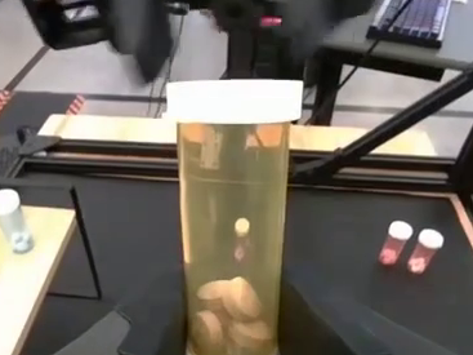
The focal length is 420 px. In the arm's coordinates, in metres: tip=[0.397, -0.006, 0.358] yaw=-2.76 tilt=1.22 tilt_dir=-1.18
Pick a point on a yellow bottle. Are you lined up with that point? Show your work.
Yellow bottle: pixel (235, 232)
Spot straight below the gripper: (231, 283)
Gap right in the picture: about -0.001 m
Gap up in the picture: about -0.008 m, after correcting for the viewing angle (in raw pixels, the point is above the landing spot)
Picture right, in the arm's axes = (cos(yaw), sin(yaw)) = (cos(-2.76), sin(-2.76)) = (-0.928, -0.372)
Picture up, in the arm's axes = (-sin(yaw), cos(yaw)) = (0.372, -0.928)
Move = gap right * picture right + gap up * picture up = -0.001 * (-0.928, -0.372) + (-0.008) * (0.372, -0.928) = (-0.002, 0.008) m
New position = tip + move = (0.397, -0.006) + (-0.002, 0.008) = (0.395, 0.002) m
Length of the move = sqrt((-0.002)^2 + 0.008^2) = 0.008 m
Lined up (within 0.02 m)? 0.008 < 0.02, so yes
